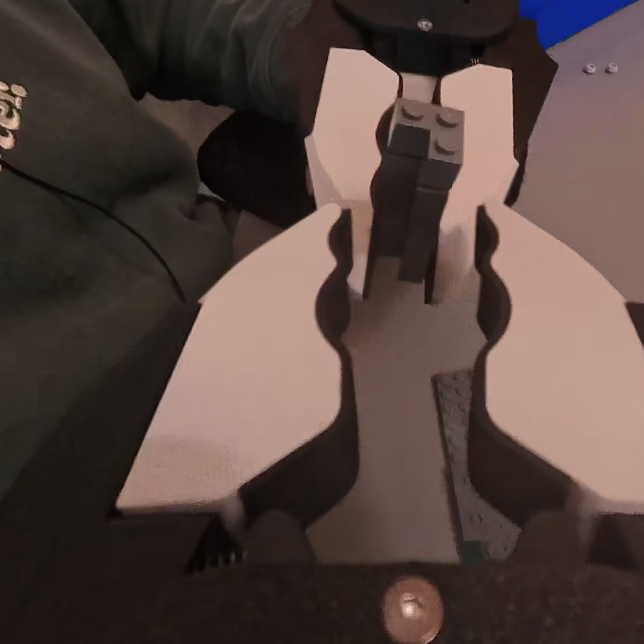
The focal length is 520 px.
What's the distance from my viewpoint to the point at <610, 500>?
2.4 inches.
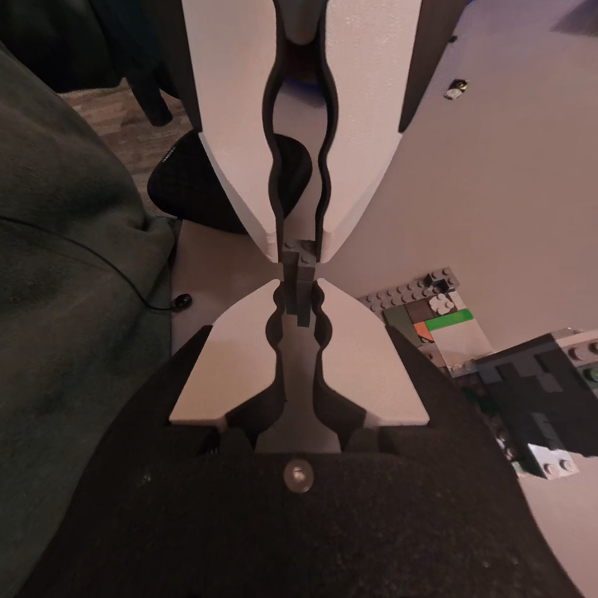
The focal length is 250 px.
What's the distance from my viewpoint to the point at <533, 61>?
10.8 inches.
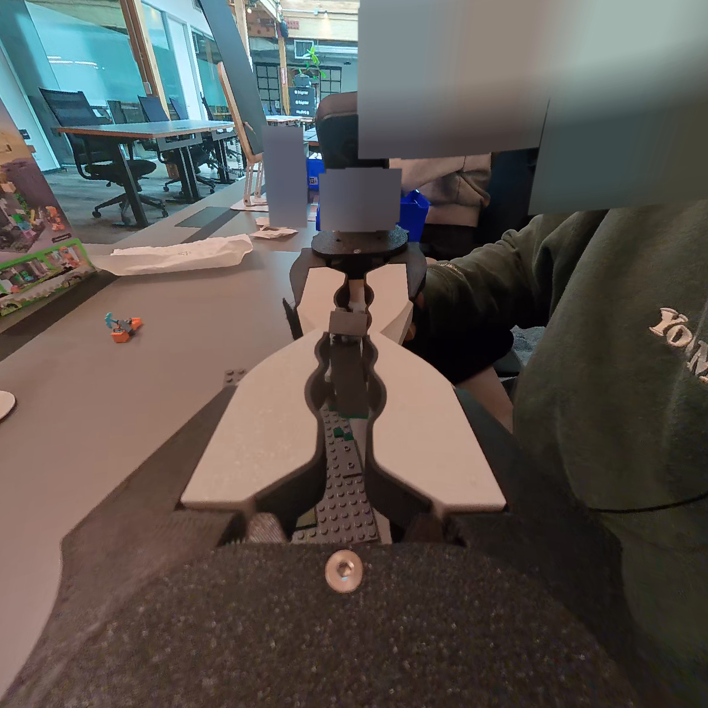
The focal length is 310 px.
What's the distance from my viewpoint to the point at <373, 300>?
7.6 inches.
